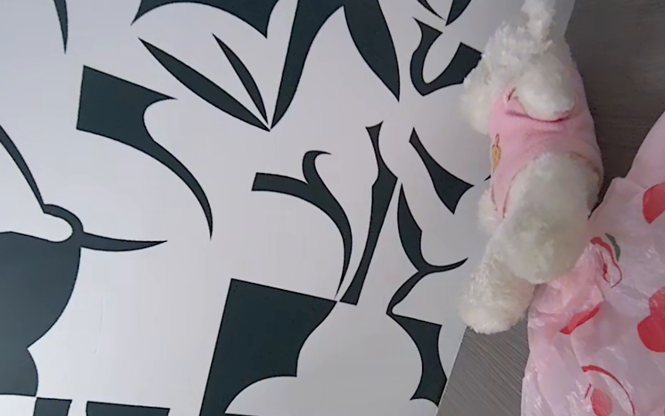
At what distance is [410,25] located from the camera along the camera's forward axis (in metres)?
0.630

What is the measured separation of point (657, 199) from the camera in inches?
13.67

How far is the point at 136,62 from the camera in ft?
1.871

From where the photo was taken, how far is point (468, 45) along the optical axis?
65.1cm

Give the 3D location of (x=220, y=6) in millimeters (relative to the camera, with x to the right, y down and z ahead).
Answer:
(-104, -178, 580)

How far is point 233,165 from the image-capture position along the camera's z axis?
60.8 centimetres

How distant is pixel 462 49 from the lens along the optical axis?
650 mm

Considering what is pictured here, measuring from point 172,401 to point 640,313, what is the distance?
527 millimetres

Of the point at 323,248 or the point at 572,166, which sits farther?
the point at 323,248

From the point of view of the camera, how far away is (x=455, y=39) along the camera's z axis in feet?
2.118

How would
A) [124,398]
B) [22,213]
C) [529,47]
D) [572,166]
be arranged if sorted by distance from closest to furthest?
1. [572,166]
2. [529,47]
3. [22,213]
4. [124,398]

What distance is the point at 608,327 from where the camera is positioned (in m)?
0.375

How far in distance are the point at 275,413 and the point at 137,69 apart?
399 mm

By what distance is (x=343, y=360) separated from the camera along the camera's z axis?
2.241 ft

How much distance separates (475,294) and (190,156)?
12.93 inches

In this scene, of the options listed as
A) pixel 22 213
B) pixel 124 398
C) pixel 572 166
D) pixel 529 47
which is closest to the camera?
pixel 572 166

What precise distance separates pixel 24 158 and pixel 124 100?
10.5 cm

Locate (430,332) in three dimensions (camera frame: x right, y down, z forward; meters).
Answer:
(0.138, 0.165, 0.709)

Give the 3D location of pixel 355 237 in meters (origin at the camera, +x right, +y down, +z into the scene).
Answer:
(0.031, 0.038, 0.658)

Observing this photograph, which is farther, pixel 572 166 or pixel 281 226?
pixel 281 226

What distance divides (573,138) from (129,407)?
55.3cm

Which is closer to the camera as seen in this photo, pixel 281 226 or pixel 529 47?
pixel 529 47

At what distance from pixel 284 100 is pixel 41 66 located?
0.220 m
